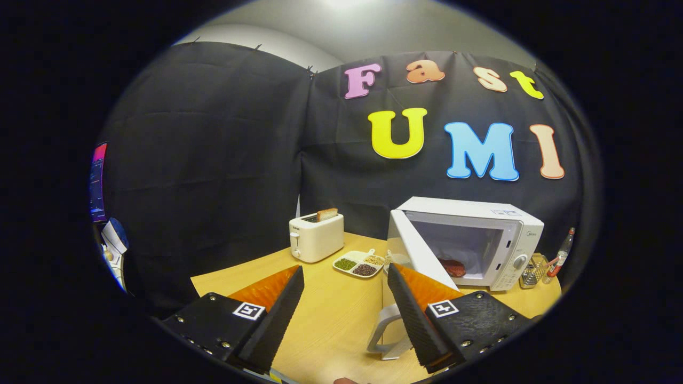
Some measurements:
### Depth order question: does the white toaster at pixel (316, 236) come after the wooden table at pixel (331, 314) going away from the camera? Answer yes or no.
Yes.

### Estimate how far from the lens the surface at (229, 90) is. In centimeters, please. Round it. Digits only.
56

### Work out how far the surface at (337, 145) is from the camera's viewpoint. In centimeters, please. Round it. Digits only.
93

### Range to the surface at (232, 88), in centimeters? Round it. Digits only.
57

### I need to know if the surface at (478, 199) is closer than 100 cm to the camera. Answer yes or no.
Yes.

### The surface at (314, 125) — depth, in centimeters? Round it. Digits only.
98

